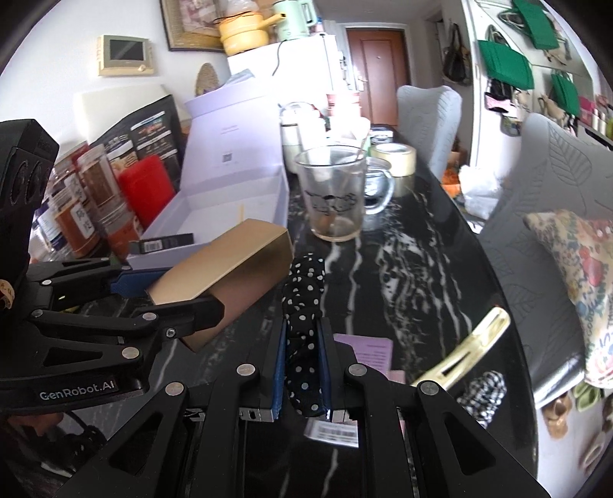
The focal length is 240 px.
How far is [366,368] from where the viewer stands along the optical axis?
0.08 metres

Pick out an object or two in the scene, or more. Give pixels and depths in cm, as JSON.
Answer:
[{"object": "purple card", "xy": [372, 351], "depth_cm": 17.3}, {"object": "gold box", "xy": [230, 268], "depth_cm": 13.7}, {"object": "checked scrunchie", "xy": [479, 395], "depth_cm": 12.1}, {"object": "cream hair clip", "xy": [464, 349], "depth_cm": 14.9}, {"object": "red container", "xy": [146, 184], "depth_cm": 35.3}, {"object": "tape roll", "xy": [395, 157], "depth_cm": 41.6}]

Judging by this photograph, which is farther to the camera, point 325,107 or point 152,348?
point 325,107

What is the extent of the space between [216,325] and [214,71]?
92.2 centimetres

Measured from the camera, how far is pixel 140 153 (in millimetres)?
400

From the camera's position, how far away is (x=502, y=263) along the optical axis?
33.1 cm

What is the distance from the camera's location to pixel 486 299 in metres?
0.20

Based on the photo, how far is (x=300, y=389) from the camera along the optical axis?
99mm

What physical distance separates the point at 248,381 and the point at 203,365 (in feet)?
0.54

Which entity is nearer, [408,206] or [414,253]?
[414,253]

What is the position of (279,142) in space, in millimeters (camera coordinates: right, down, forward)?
(-42, -233, 417)

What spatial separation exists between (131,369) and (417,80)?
12.683 feet

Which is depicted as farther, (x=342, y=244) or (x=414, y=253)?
(x=342, y=244)

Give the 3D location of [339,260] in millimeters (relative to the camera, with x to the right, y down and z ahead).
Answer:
(46, -1, 282)

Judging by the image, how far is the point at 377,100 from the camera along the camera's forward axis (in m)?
2.95

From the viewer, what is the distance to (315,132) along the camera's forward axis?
0.39m

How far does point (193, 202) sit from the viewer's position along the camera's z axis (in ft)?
1.48

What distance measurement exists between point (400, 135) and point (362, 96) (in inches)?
122.63
